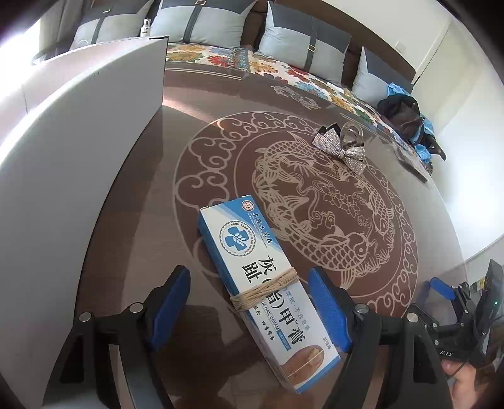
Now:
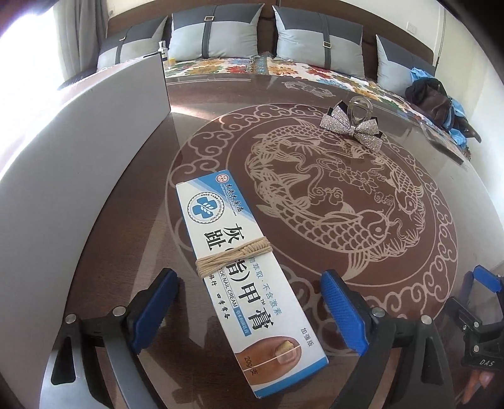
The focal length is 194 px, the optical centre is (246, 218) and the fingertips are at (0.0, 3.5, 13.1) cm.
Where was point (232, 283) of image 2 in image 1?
[272, 310]
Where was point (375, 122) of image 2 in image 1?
[363, 149]
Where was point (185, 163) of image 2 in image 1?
[190, 174]
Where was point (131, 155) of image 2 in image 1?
[125, 155]
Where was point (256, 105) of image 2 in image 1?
[252, 111]
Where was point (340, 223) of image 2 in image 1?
[334, 245]
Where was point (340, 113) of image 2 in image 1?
[333, 135]
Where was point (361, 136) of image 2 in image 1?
[348, 160]
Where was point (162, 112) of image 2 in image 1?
[156, 105]
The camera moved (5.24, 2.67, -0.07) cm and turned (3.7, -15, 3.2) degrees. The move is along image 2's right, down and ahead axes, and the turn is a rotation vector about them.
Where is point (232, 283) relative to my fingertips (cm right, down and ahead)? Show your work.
In image 1: (272, 310)
Lens distortion: small
Without the rotation = (272, 310) rotated by (-3.7, 15, -3.2) degrees = (335, 331)
Disparity in x = 335 - 232 = 103 px
Pixels from centre = 335 - 246 = 89 px
Depth = (focal length · move right - pixels from centre · move ahead) / disparity = (194 · 5.24 - 89 · (-0.07)) / 103 = (1016.56 - (-6.23)) / 103 = 1022.79 / 103 = 9.9 cm
Right of the camera ≈ -0.8 cm
Down from the camera ≈ 3.5 cm
From the fingertips = (right, down, depth) - fingertips = (-0.8, 3.5, 9.9) - (0.0, 3.5, 13.1) = (-0.8, 0.0, -3.2) cm
Is that point where the fingertips would close? maybe
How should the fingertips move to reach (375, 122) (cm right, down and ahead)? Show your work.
In image 1: (363, 149)
Lens distortion: too large to triangulate
Depth ≈ 18.5 cm
Right of the camera ≈ 16.5 cm
Down from the camera ≈ -12.3 cm
From the fingertips = (right, down, depth) - fingertips = (16.5, -12.3, 18.5) - (0.0, 3.5, 13.1) = (16.5, -15.8, 5.4) cm
Is that point where the fingertips would close? no
